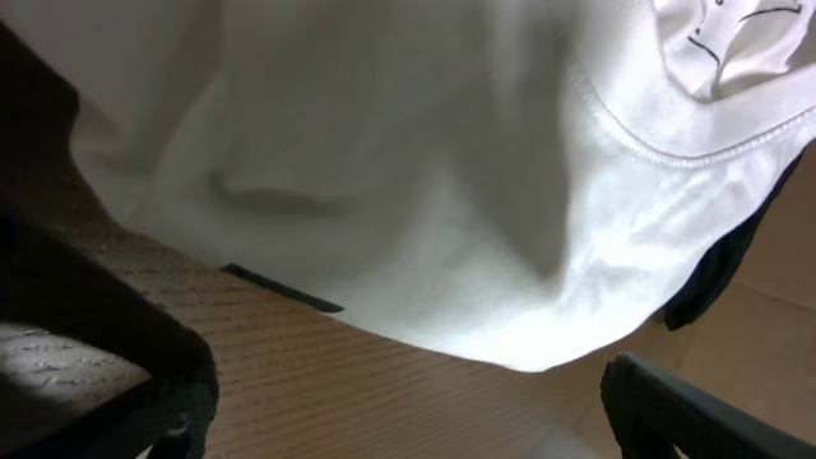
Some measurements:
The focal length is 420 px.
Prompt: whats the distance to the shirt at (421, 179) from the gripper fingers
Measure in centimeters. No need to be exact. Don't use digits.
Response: Five centimetres.

